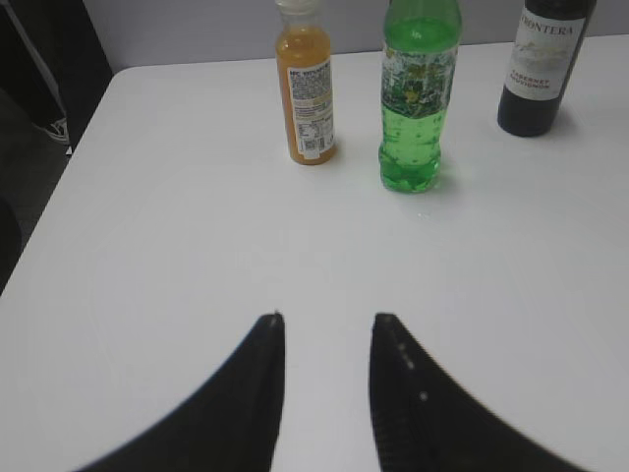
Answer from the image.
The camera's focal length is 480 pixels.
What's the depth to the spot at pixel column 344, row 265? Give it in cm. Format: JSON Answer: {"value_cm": 42.1}
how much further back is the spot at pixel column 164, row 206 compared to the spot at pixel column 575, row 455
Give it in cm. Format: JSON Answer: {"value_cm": 17.9}
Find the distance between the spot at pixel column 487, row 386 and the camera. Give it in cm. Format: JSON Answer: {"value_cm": 34.0}
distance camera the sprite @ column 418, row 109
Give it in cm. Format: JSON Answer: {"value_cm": 39.3}
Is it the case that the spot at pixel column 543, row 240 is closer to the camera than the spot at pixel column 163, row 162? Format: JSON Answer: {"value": true}
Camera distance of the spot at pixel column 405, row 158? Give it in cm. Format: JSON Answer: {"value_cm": 44.1}
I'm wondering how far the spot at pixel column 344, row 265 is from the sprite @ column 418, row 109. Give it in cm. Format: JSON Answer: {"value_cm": 14.5}
